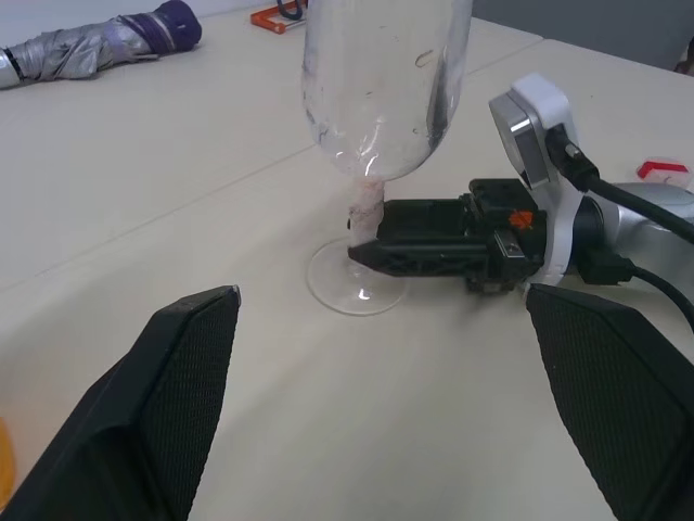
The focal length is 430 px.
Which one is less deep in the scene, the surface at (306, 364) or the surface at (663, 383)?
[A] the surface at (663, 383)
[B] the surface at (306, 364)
[A]

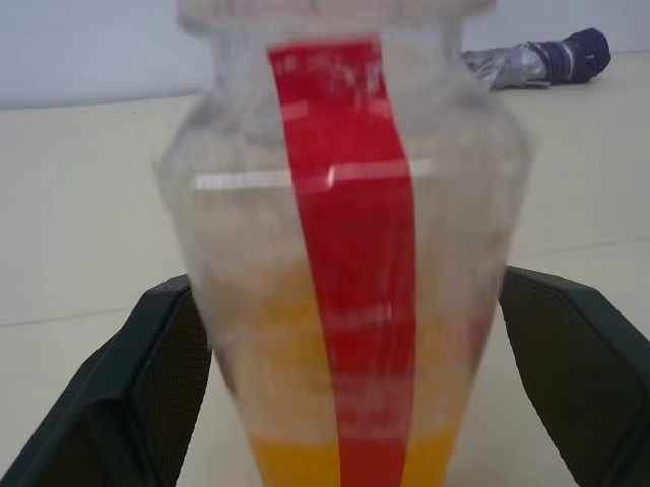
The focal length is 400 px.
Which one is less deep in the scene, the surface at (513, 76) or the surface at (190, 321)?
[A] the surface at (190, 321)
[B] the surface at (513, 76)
[A]

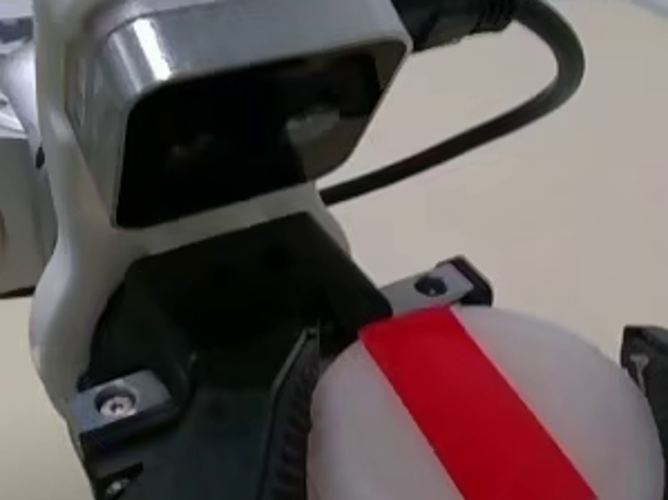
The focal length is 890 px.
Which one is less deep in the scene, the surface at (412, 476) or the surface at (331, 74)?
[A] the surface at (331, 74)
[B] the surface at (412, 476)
[B]

